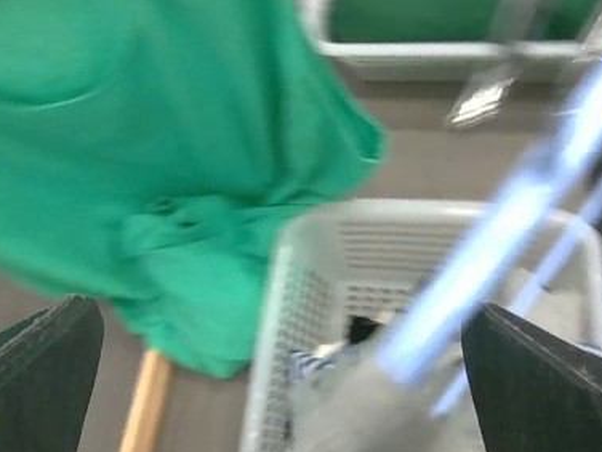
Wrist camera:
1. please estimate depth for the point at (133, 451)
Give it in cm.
about 59.7cm
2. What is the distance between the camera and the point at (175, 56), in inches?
about 16.3in
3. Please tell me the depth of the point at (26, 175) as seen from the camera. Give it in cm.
about 52.9cm
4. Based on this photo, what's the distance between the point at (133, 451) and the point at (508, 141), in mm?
about 485mm
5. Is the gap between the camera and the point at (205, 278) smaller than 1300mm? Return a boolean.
true
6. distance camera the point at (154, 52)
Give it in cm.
about 40.8cm
